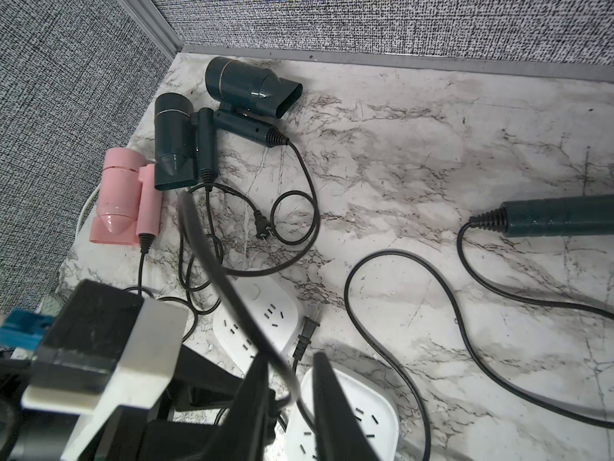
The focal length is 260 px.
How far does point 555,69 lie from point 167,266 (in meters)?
0.569

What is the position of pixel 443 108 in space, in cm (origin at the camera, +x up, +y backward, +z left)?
(14.9, -34.3, -17.5)

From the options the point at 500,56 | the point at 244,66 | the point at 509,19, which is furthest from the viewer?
the point at 244,66

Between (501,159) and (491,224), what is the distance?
0.278 feet

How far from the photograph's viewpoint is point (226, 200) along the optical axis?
0.411 meters

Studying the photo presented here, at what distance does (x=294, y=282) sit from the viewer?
340 millimetres

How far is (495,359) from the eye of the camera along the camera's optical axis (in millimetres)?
259

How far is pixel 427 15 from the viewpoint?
33.5 centimetres

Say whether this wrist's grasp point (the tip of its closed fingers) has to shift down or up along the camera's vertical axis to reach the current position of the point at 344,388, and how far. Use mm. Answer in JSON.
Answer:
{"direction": "down", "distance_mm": 98}

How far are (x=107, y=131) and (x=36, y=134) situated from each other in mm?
126

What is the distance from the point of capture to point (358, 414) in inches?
9.99

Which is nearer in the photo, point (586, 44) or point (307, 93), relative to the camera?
point (586, 44)

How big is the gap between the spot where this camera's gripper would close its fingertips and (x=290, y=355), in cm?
23.7

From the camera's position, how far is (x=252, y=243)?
0.375 m

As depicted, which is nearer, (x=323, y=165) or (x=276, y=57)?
(x=323, y=165)

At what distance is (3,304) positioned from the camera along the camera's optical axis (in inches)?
19.31

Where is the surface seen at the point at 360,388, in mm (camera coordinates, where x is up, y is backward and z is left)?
(-143, -259, -51)

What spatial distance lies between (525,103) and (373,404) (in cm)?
35.4

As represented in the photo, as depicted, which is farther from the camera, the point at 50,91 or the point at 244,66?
the point at 50,91

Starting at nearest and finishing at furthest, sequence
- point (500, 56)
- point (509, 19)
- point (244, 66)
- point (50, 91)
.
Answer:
point (509, 19)
point (500, 56)
point (244, 66)
point (50, 91)

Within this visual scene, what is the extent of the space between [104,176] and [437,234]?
52.3 cm

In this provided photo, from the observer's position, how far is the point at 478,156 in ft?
1.032

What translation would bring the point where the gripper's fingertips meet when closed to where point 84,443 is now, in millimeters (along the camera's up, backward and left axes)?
(-46, -21, 100)

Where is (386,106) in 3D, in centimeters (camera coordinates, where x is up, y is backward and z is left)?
(16.4, -36.8, -11.1)

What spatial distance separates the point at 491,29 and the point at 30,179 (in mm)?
793

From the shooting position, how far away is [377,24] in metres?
0.380

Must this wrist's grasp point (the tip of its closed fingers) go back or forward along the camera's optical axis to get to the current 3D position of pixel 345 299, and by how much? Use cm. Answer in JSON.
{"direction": "forward", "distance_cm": 21.5}
